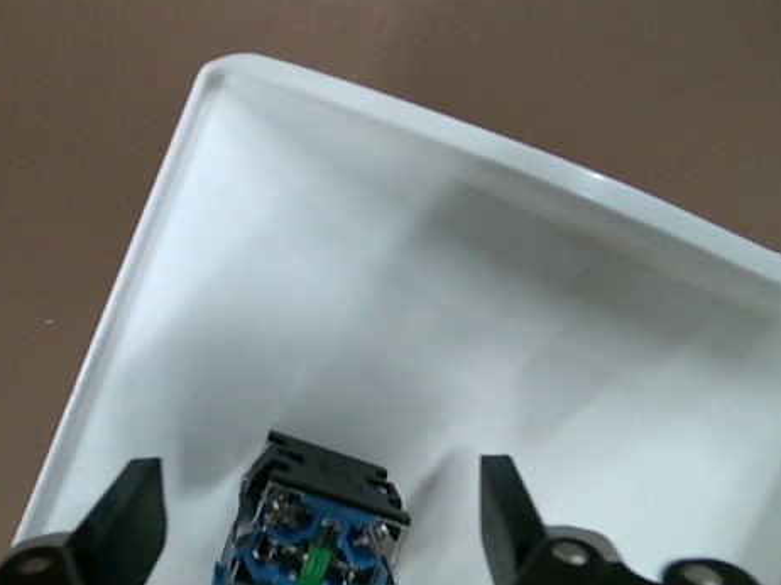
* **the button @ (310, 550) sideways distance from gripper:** left by 1 mm
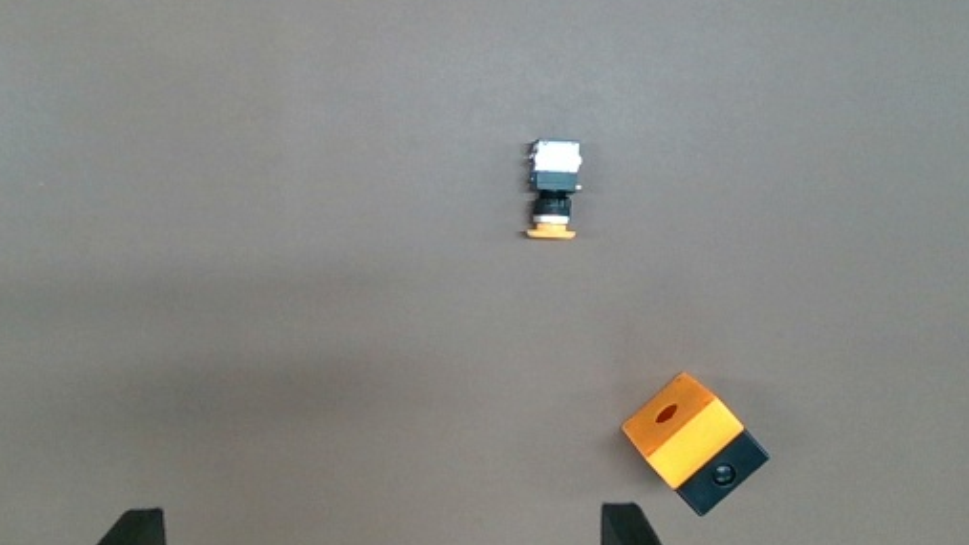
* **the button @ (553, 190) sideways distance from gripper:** right by 109 mm
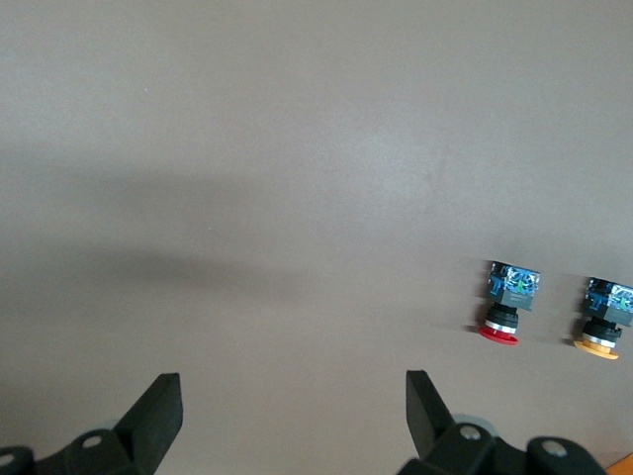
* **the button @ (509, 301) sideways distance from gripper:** right by 198 mm
